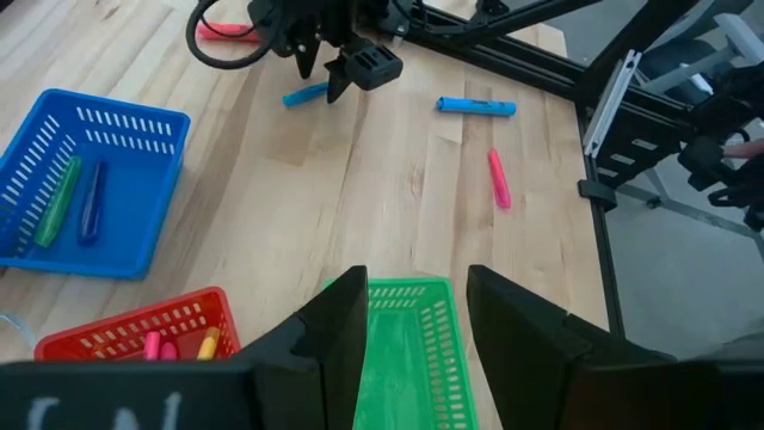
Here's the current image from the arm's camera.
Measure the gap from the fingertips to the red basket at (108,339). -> About 26.9 cm from the red basket at (108,339).
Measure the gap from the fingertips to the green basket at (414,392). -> About 27.0 cm from the green basket at (414,392).
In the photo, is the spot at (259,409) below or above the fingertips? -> The spot at (259,409) appears below the fingertips in the photo.
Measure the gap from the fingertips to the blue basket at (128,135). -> About 36.4 cm from the blue basket at (128,135).
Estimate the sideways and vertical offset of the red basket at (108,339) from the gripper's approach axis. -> Go 20.6 cm left and 11.7 cm down.
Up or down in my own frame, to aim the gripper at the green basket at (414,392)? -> Move down.
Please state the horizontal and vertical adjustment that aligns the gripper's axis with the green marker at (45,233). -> Shift 28.5 cm left and 6.1 cm down.
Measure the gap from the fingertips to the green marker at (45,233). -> About 34.7 cm from the green marker.
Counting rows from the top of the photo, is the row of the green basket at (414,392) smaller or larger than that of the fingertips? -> The row number is larger for the green basket at (414,392).
